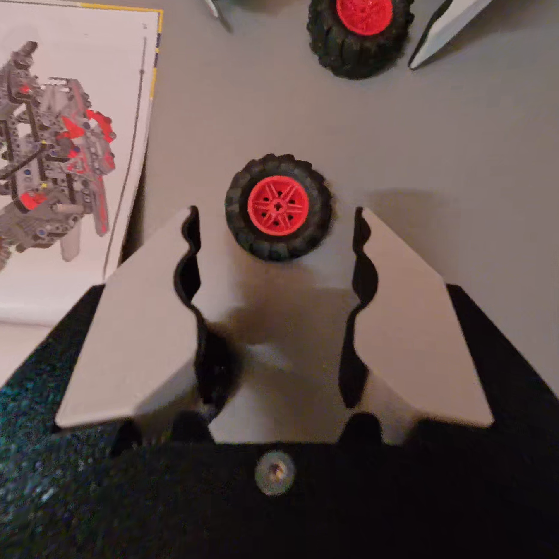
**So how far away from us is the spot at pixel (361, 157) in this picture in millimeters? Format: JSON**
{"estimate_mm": 188}

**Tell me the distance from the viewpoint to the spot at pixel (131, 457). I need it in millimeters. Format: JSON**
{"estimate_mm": 55}

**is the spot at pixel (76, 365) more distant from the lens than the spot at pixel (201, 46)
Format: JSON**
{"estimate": false}

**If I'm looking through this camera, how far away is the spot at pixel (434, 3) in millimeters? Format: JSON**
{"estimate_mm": 184}

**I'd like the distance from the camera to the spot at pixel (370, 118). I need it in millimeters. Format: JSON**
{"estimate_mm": 187}

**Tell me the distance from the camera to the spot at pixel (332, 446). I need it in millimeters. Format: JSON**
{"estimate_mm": 57}

